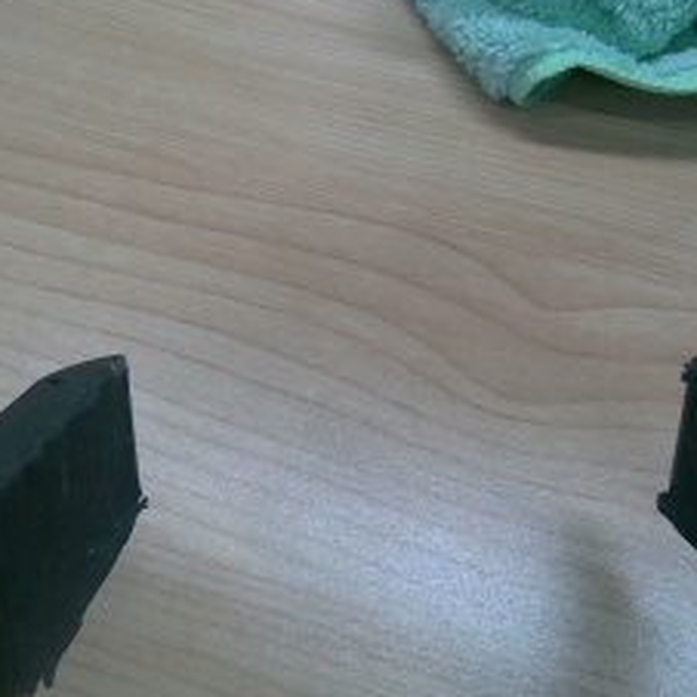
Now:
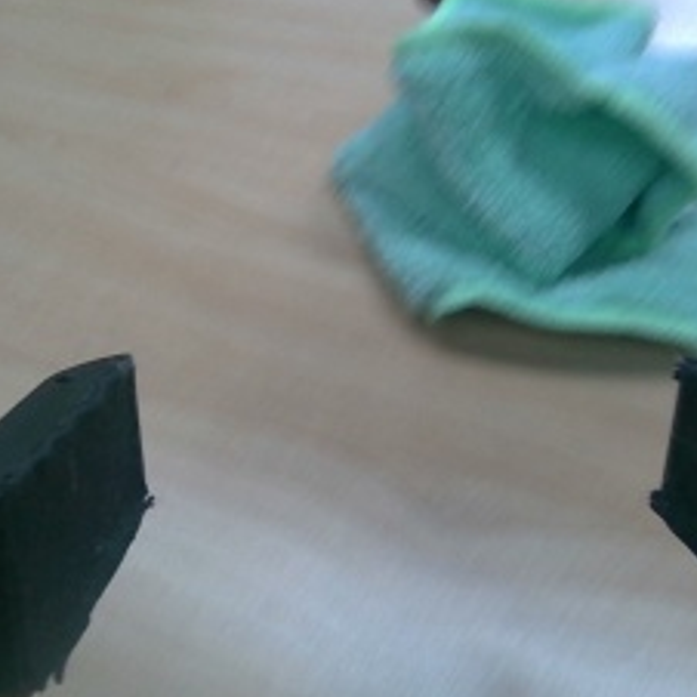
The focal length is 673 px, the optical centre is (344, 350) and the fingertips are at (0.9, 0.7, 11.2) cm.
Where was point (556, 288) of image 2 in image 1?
[661, 59]
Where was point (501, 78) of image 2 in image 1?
out of view
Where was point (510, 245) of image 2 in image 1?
[610, 8]
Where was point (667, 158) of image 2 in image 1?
out of view
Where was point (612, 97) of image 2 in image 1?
out of view
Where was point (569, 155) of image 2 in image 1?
out of view
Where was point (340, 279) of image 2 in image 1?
[409, 69]
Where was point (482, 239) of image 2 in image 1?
[576, 5]
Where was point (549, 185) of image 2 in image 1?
out of view
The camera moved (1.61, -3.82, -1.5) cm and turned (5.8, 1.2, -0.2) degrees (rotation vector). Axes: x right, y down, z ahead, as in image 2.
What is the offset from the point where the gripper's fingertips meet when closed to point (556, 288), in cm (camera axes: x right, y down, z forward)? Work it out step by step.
Same point in image 1: (661, 59)
Lens distortion: small
With the camera's turn undone = (661, 59) rotated by (-5.8, -1.2, 0.2) degrees = (634, 140)
Shift in y = 140 - 288 = -148 px
Pixels from centre = 140 - 350 = -210 px
Depth = (focal length · move down - pixels from centre · move ahead) / shift = (673 · (-3.82) - (-210) · (-1.5)) / (-148) = (-2570.86 - 315) / (-148) = -2885.86 / (-148) = 19.5 cm
Right of the camera = (x - centre x) · depth / focal length = (556 - 344) · 19.5 / 673 = 6.1 cm
Down from the camera = (y - centre y) · depth / focal length = (288 - 350) · 19.5 / 673 = -1.8 cm
Offset = (right, down, depth) - fingertips = (6.1, -1.8, 19.5) - (0.9, 0.7, 11.2) = (5.2, -2.5, 8.3) cm
Between the fingers? no
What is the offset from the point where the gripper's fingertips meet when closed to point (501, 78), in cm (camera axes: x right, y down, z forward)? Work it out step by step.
Same point in image 1: out of view, so can't triangulate
Estimated depth ≈ 18.4 cm
Right of the camera = (x - centre x) · depth / focal length = (501 - 344) · 18.4 / 673 = 4.3 cm
Down from the camera = (y - centre y) · depth / focal length = (78 - 350) · 18.4 / 673 = -7.4 cm
Offset = (right, down, depth) - fingertips = (4.3, -7.4, 18.4) - (0.9, 0.7, 11.2) = (3.4, -8.1, 7.2) cm
Between the fingers? no
